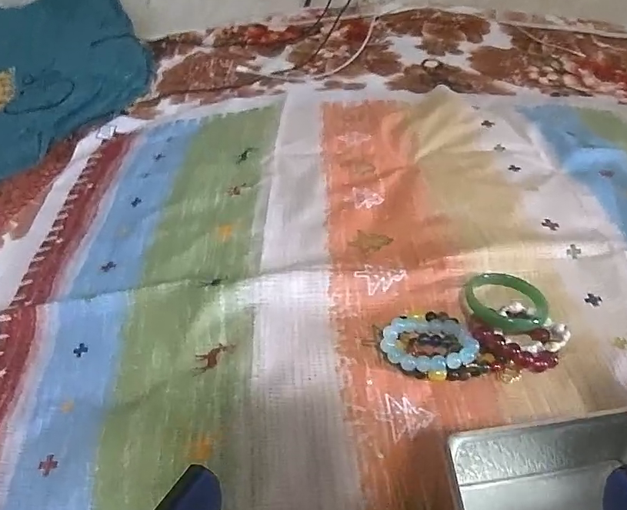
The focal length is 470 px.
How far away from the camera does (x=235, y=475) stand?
27.6 cm

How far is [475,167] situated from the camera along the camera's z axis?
0.545 m

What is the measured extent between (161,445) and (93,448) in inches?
2.32

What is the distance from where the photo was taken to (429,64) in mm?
822

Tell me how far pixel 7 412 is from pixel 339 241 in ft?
1.149

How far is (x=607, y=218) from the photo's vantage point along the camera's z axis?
1.490 feet

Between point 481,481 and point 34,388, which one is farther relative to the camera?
point 34,388

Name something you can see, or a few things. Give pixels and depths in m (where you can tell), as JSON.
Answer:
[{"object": "green bangle", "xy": [505, 298]}, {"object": "striped cloth", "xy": [173, 264], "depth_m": 0.450}, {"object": "teal shirt", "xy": [50, 71], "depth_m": 0.785}, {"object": "light-blue bead bracelet", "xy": [428, 346]}]

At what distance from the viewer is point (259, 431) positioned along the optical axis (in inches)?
11.80

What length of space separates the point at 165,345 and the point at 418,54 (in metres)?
0.733

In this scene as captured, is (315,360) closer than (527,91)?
Yes

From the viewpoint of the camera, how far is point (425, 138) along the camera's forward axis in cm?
60.4

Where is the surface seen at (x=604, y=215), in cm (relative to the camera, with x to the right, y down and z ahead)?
(32.0, -5.6, 45.9)

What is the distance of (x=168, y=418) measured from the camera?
1.043ft

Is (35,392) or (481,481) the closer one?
(481,481)

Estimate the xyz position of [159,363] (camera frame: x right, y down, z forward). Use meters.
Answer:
(-0.126, 0.081, 0.359)

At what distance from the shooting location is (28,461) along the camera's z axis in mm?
295

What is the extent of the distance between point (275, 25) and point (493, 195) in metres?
0.716
